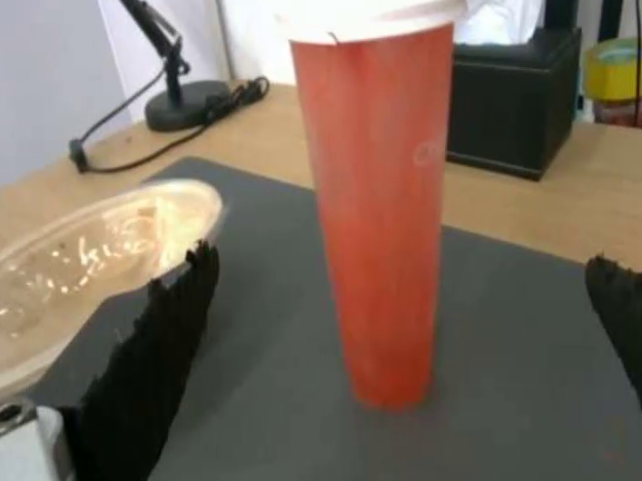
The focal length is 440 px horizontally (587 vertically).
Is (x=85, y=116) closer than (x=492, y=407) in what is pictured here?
No

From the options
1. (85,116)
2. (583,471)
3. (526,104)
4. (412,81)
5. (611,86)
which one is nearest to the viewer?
(412,81)

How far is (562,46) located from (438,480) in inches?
14.68

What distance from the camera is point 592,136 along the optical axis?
49.9 cm

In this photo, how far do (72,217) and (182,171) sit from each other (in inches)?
9.54

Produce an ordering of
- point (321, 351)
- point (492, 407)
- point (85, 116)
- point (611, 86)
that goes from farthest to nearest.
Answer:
point (85, 116), point (611, 86), point (321, 351), point (492, 407)

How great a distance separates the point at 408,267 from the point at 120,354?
16.3 centimetres

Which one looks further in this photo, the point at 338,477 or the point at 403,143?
the point at 338,477

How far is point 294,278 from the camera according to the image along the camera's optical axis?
15.33 inches

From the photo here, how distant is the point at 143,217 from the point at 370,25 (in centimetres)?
27.5

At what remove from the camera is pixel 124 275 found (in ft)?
1.231

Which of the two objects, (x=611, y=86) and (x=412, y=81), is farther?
(x=611, y=86)

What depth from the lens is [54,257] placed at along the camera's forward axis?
1.178 ft

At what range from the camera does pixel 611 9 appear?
100.6 cm

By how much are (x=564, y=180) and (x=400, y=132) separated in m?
0.326

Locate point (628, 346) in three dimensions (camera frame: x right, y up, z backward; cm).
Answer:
(7.2, -1.9, -9.6)

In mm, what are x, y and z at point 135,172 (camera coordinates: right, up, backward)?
(-252, 69, -634)

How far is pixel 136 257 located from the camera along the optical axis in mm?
380

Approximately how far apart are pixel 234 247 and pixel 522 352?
10.95 inches

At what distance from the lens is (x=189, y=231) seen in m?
0.362

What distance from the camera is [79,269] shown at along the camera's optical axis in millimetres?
368

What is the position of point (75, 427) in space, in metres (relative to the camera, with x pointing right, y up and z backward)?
(-0.039, -0.022, -0.073)

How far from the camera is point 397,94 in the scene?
0.605 feet
